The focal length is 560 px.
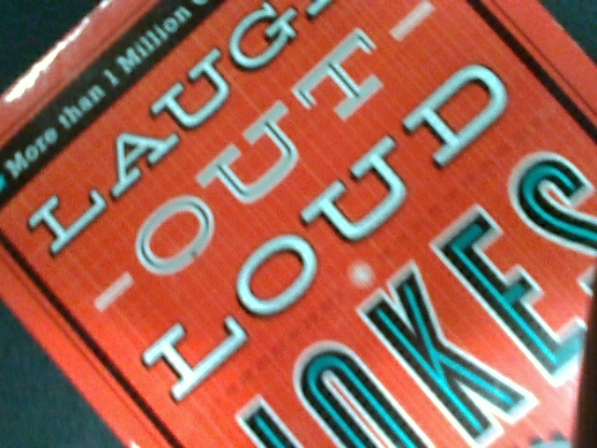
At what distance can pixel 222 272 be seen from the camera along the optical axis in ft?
0.336

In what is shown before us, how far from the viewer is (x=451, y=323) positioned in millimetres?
100

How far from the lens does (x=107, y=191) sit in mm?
104

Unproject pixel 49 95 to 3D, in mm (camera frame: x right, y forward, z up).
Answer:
(-46, 105, 24)

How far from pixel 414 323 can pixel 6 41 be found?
0.320 feet

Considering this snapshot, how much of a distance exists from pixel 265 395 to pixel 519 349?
45 mm

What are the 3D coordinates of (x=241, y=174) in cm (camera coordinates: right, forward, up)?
(-1.1, 10.2, 0.9)

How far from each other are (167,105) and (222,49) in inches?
0.55

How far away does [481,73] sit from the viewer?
100mm

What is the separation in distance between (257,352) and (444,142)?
0.050 m

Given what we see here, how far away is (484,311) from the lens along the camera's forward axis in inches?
3.92

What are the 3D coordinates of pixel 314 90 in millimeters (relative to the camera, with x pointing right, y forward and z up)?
(3, 102, 24)

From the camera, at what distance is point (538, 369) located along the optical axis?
9.9 centimetres

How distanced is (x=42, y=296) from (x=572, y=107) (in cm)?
10.0

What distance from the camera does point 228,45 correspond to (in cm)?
10.3

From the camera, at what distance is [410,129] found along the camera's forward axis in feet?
0.329

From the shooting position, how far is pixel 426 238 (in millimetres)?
100

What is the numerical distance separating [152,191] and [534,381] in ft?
0.247
